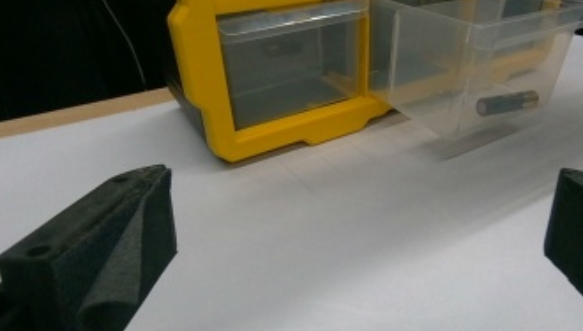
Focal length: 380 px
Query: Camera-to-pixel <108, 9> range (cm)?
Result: Along the camera's viewing axis, pixel <108, 9> is 124.6 centimetres out.
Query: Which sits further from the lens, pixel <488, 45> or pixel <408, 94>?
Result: Between pixel <488, 45> and pixel <408, 94>, the one that lies farther from the camera is pixel <408, 94>.
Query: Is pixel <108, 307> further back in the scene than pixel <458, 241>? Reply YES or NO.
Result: NO
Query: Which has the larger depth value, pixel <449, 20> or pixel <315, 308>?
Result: Of the two, pixel <449, 20> and pixel <315, 308>, the farther is pixel <449, 20>.
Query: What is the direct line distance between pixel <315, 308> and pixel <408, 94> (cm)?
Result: The distance of pixel <315, 308> from pixel <408, 94> is about 17.4 centimetres.
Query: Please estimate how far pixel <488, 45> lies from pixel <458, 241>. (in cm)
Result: Taking depth into account, pixel <488, 45> and pixel <458, 241> are 11.8 centimetres apart.
